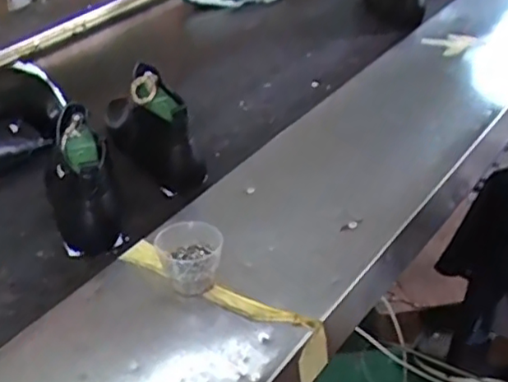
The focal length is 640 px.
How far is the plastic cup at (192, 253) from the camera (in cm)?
62.4
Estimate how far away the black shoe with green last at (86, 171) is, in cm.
79.1
